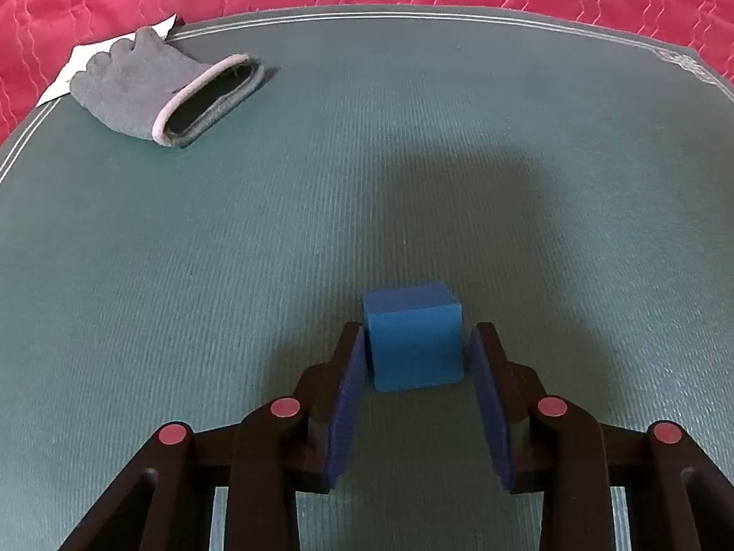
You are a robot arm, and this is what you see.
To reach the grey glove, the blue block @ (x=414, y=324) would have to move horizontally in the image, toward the left.
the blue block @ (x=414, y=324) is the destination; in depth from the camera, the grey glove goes closer
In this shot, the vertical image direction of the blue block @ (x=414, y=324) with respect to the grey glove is down.
